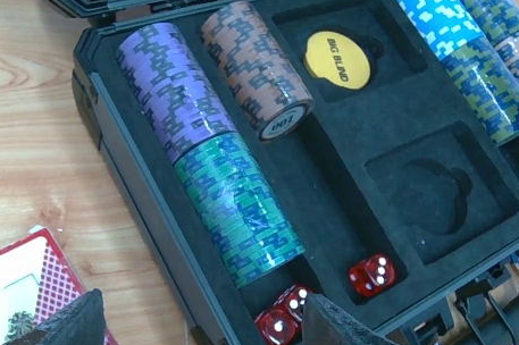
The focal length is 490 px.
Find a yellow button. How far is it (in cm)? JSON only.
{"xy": [337, 62], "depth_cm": 32.1}
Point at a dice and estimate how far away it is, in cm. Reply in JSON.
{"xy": [374, 272], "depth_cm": 25.9}
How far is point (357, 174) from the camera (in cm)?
27.1
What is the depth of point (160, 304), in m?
0.270
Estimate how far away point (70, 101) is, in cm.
29.5
